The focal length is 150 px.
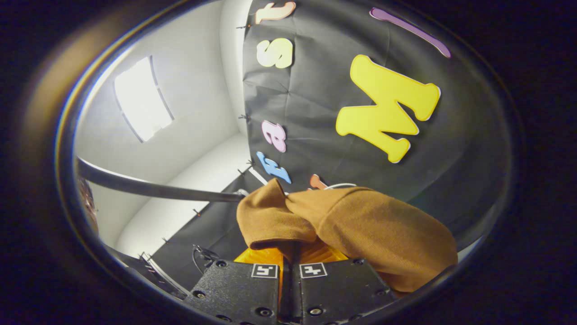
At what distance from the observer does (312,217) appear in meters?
0.109

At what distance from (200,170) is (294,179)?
1727 millimetres

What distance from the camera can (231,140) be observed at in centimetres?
228.3

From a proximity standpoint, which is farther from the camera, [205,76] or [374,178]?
[205,76]

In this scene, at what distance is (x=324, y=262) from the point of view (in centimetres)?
6.6

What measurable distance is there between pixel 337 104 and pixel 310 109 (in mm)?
146

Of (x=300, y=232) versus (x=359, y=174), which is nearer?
(x=300, y=232)

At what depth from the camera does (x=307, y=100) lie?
570 mm

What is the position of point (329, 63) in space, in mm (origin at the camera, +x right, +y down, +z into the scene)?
(143, -414, 381)

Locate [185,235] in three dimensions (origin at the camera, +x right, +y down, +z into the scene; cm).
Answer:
(-118.2, 90.6, 114.8)

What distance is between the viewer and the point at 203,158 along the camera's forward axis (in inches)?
82.63

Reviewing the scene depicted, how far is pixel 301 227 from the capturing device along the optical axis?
10.7cm

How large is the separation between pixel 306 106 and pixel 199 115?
1772 mm

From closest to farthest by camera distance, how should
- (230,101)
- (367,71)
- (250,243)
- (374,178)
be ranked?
1. (250,243)
2. (367,71)
3. (374,178)
4. (230,101)

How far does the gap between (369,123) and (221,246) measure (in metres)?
1.670

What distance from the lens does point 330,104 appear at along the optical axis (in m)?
0.496

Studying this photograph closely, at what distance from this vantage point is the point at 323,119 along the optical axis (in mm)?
561
